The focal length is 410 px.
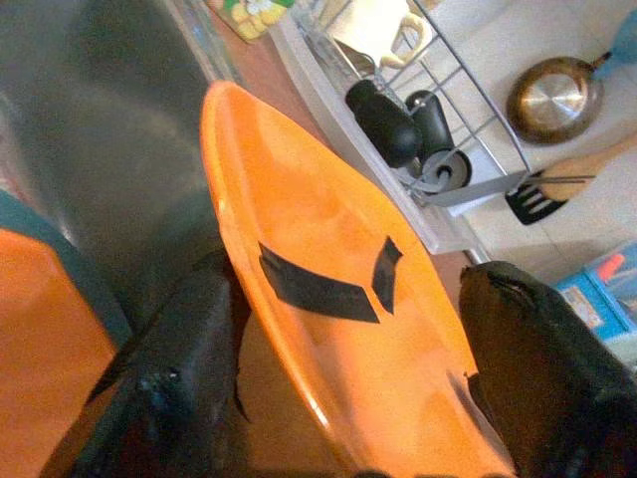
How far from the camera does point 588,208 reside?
2.058 ft

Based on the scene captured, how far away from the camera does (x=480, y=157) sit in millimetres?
552

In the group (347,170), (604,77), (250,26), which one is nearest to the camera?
(347,170)

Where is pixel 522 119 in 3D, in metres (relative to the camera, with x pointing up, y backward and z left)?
(0.210, -0.676, -0.338)

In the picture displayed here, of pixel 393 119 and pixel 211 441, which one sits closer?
pixel 211 441

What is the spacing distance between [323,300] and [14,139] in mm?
224

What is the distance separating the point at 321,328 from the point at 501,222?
66.5 centimetres

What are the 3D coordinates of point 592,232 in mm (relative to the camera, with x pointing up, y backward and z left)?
(17, -629, -425)

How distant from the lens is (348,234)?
0.598 ft

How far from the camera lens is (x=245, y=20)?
0.279m

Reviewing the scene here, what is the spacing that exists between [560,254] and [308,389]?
27.97 inches

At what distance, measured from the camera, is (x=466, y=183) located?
0.483 m

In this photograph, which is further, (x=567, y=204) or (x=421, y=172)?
(x=567, y=204)

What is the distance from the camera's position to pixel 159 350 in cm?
6.3

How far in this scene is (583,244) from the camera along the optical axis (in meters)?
0.639

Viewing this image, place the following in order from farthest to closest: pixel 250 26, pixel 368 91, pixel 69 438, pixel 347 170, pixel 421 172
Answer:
1. pixel 421 172
2. pixel 368 91
3. pixel 250 26
4. pixel 347 170
5. pixel 69 438

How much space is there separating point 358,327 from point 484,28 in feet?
2.386

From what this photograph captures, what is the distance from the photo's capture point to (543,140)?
2.209ft

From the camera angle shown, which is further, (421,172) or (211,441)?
(421,172)

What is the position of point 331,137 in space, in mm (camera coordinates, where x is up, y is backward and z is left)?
(87, -334, -8)

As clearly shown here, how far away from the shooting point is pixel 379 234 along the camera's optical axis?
0.698 ft

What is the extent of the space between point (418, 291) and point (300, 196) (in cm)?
9.8
